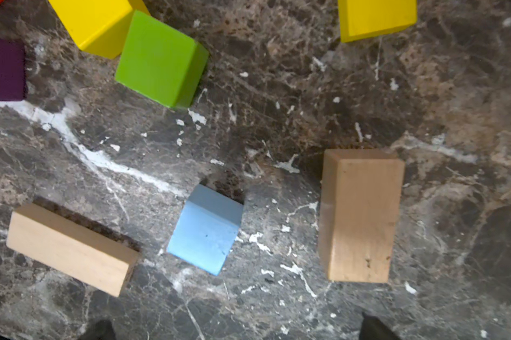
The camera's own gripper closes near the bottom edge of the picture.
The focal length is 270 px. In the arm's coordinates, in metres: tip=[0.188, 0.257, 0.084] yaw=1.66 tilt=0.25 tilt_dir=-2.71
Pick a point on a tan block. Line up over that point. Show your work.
Tan block: pixel (44, 236)
Going straight down, the gripper lands at: (248, 235)
Error right in the picture ≈ -0.121 m
Error up in the picture ≈ 0.001 m
Picture right, in the arm's axes = (cos(yaw), sin(yaw)) = (cos(1.66), sin(1.66)) = (-0.089, 0.996)
Picture up, in the arm's axes = (-sin(yaw), cos(yaw)) = (-0.996, -0.089)
Move = error right * picture right + error up * picture up = -0.121 * (-0.089, 0.996) + 0.001 * (-0.996, -0.089) = (0.010, -0.121) m
Target = tip + move = (0.188, 0.257) + (0.010, -0.121) = (0.198, 0.136) m
Distance to move = sqrt(0.010^2 + (-0.121)^2) = 0.121 m
Already lined up (within 0.02 m)? 0.121 >= 0.02, so no
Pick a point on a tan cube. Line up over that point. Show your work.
Tan cube: pixel (361, 173)
Going straight down, the gripper lands at: (248, 235)
Error right in the picture ≈ 0.052 m
Error up in the picture ≈ 0.045 m
Picture right, in the arm's axes = (cos(yaw), sin(yaw)) = (cos(1.66), sin(1.66)) = (-0.089, 0.996)
Picture up, in the arm's axes = (-sin(yaw), cos(yaw)) = (-0.996, -0.089)
Move = error right * picture right + error up * picture up = 0.052 * (-0.089, 0.996) + 0.045 * (-0.996, -0.089) = (-0.049, 0.048) m
Target = tip + move = (0.188, 0.257) + (-0.049, 0.048) = (0.139, 0.305) m
Distance to move = sqrt((-0.049)^2 + 0.048^2) = 0.069 m
Already lined up (within 0.02 m)? 0.069 >= 0.02, so no
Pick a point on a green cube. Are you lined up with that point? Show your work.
Green cube: pixel (163, 58)
Going straight down, the gripper lands at: (248, 235)
Error right in the picture ≈ -0.037 m
Error up in the picture ≈ 0.091 m
Picture right, in the arm's axes = (cos(yaw), sin(yaw)) = (cos(1.66), sin(1.66)) = (-0.089, 0.996)
Picture up, in the arm's axes = (-sin(yaw), cos(yaw)) = (-0.996, -0.089)
Move = error right * picture right + error up * picture up = -0.037 * (-0.089, 0.996) + 0.091 * (-0.996, -0.089) = (-0.087, -0.045) m
Target = tip + move = (0.188, 0.257) + (-0.087, -0.045) = (0.101, 0.212) m
Distance to move = sqrt((-0.087)^2 + (-0.045)^2) = 0.098 m
Lined up (within 0.02 m)? 0.098 >= 0.02, so no
